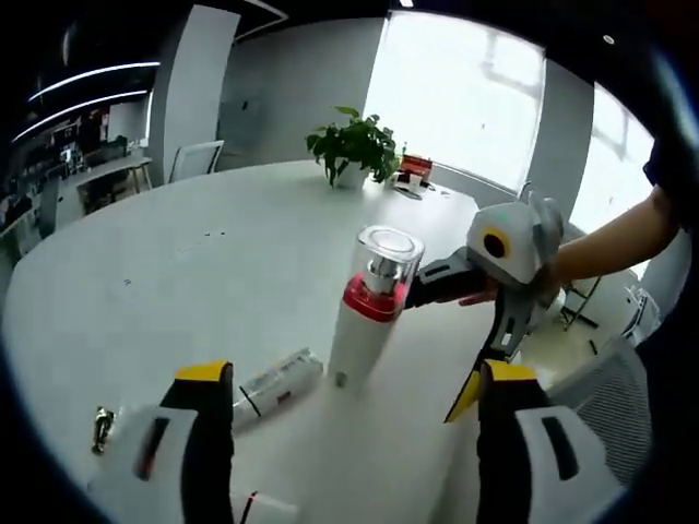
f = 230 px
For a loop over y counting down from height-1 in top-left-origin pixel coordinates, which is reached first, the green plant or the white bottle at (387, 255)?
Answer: The white bottle.
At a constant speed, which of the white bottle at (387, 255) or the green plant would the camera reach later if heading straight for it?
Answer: The green plant.
